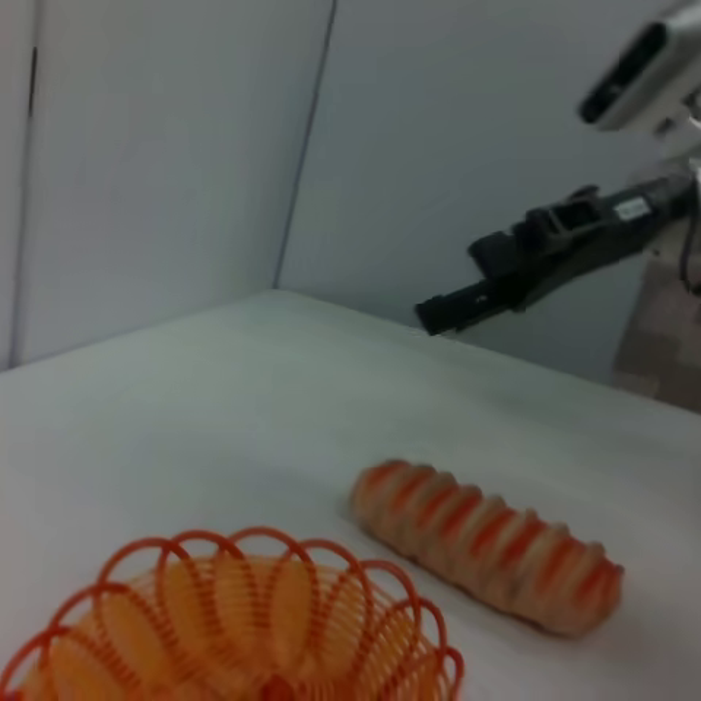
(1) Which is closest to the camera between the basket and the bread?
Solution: The basket
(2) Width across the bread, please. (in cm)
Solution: 5.1 centimetres
